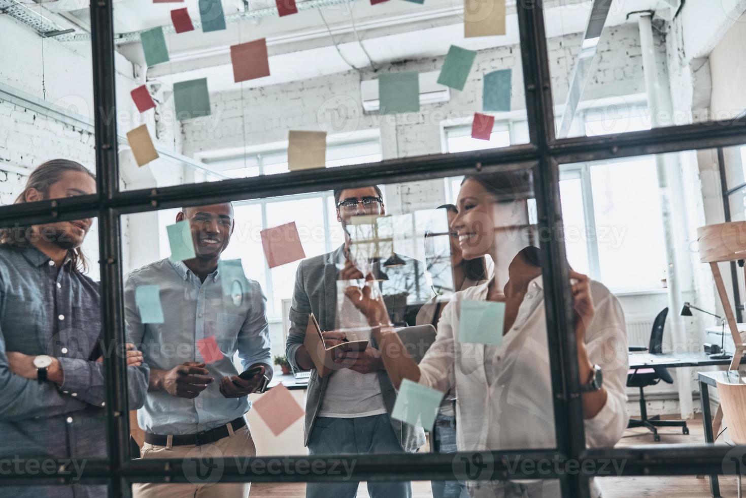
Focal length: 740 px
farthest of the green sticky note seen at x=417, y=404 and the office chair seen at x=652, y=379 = office chair
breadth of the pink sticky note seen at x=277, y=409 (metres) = 0.08
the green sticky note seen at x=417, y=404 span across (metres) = 0.08
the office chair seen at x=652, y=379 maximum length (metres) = 0.84
